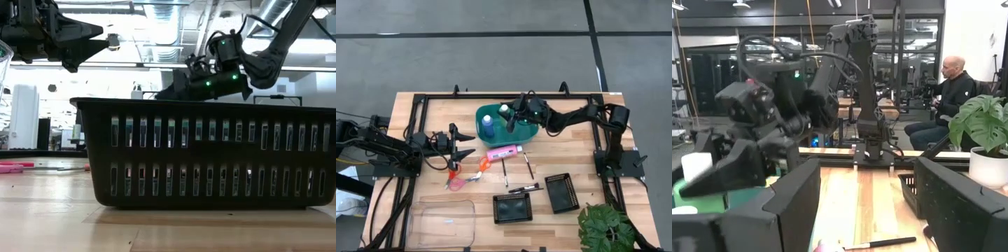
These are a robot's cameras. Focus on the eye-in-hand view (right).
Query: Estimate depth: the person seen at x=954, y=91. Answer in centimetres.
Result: 193.7
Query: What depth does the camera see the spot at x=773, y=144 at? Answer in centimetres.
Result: 24.6
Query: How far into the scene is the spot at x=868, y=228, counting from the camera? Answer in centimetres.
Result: 41.1
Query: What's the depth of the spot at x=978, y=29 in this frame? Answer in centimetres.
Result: 367.2
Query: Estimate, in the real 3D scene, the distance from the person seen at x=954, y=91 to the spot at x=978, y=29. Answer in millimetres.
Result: 2552
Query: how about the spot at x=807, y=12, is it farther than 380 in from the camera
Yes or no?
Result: No.
